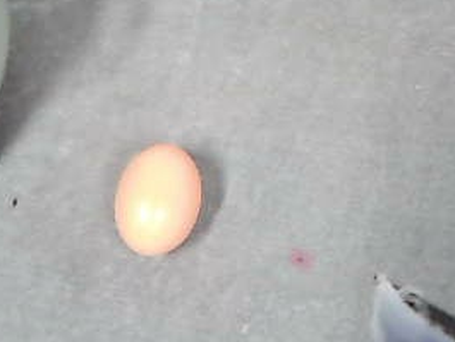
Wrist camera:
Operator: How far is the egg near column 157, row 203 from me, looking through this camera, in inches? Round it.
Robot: around 15 in
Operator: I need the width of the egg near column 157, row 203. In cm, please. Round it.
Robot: around 4 cm
